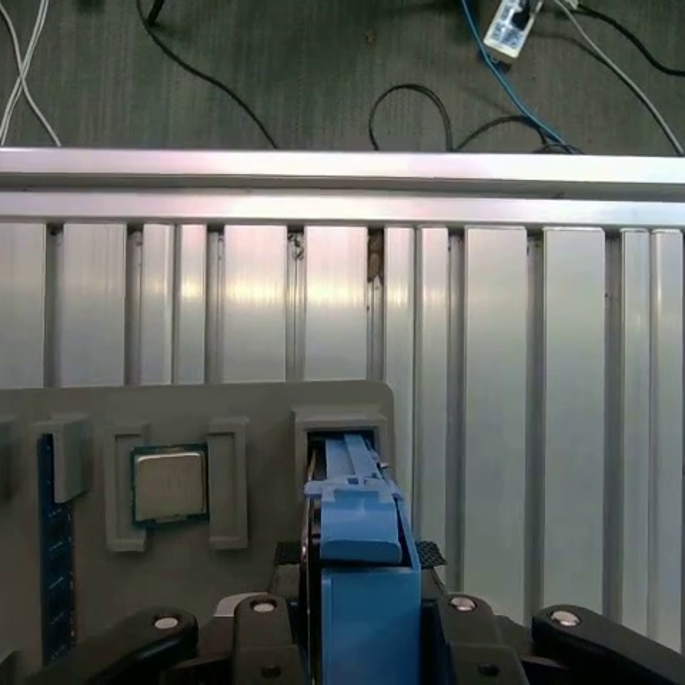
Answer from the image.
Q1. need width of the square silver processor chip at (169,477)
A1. 3.2 centimeters

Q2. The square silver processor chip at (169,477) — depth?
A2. 26.0 centimeters

